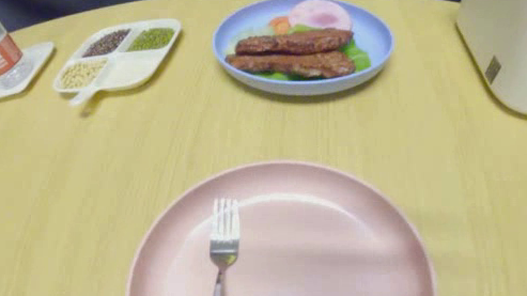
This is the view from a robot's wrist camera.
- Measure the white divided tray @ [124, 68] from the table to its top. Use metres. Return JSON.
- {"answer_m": 0.026}
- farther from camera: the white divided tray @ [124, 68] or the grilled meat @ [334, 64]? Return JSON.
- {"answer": "white divided tray"}
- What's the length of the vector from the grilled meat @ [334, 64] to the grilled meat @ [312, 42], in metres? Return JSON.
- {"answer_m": 0.044}
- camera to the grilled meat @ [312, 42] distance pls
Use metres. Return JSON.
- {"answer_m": 0.327}
